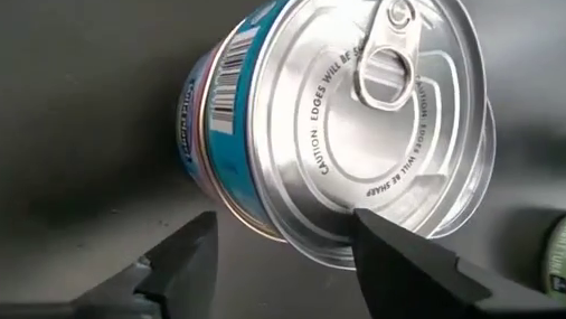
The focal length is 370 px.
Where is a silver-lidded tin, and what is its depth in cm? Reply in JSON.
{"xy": [348, 118], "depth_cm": 9.7}
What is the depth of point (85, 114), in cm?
13.6
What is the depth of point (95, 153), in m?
0.139
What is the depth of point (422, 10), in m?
0.102
